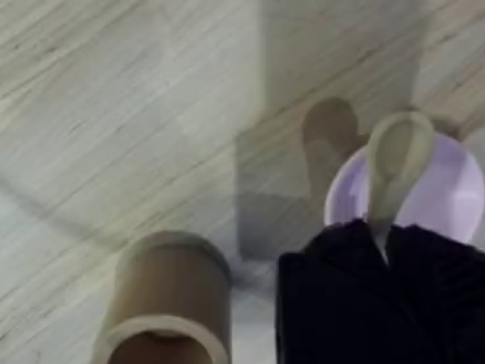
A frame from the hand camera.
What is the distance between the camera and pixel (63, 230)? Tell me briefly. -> In this image, the depth of pixel (63, 230) is roughly 23.4 cm.
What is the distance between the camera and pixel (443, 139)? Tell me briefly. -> In this image, the depth of pixel (443, 139) is roughly 21.4 cm.
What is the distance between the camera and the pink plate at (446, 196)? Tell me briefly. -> In this image, the depth of the pink plate at (446, 196) is roughly 22.9 cm.
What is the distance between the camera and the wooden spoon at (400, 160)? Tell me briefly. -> In this image, the depth of the wooden spoon at (400, 160) is roughly 18.1 cm.
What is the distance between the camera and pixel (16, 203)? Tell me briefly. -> In this image, the depth of pixel (16, 203) is roughly 22.8 cm.
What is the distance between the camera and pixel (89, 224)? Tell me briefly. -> In this image, the depth of pixel (89, 224) is roughly 23.3 cm.
